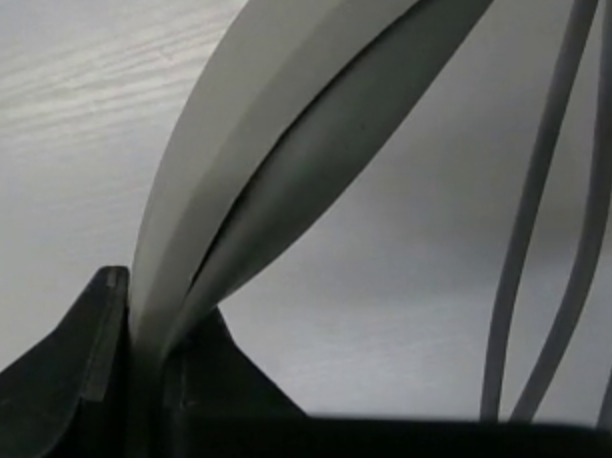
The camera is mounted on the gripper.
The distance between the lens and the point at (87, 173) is 12.6 inches.
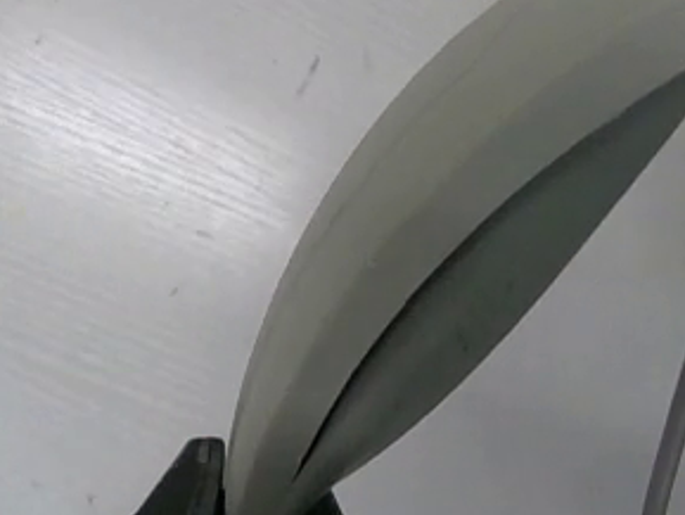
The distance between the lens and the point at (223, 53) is 15.1 inches.
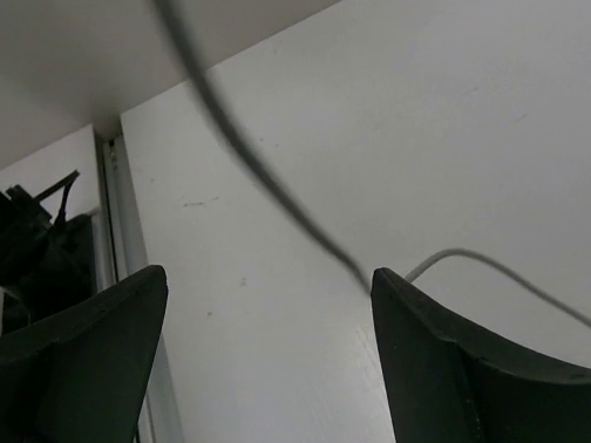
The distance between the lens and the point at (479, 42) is 20.5 inches.
